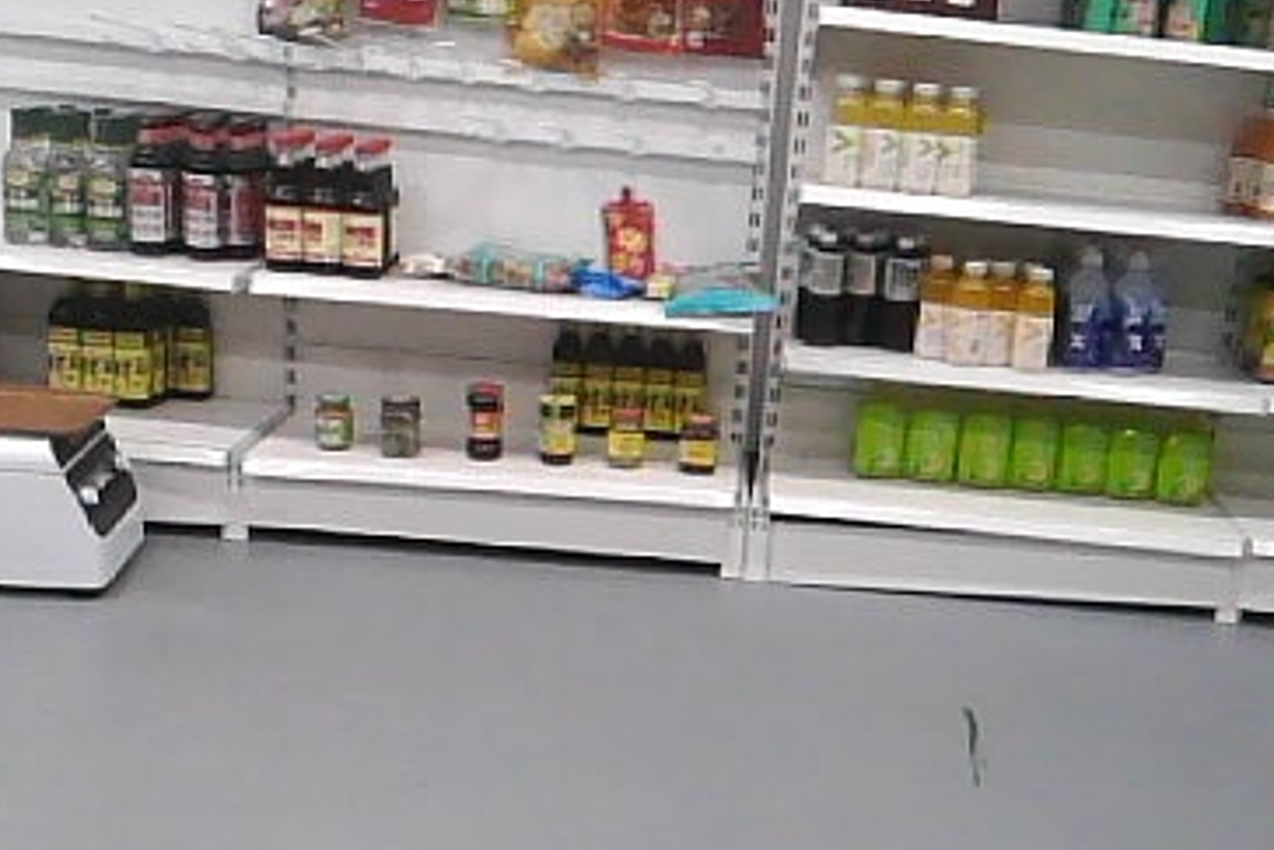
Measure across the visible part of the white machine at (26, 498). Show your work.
Real span ≈ 32.0 cm
Edge pixels: (26, 393), (26, 585)
Apparent span = 585 - 393 = 192 px
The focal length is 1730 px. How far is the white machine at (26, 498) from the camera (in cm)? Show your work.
Depth = focal length × real span / apparent span = 1730 × 32.0 / 192 = 288.3 cm
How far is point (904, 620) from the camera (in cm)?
299.9
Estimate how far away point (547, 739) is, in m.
2.38
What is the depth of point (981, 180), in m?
3.29
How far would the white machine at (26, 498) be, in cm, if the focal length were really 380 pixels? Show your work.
Depth = focal length × real span / apparent span = 380 × 32.0 / 192 = 63.3 cm
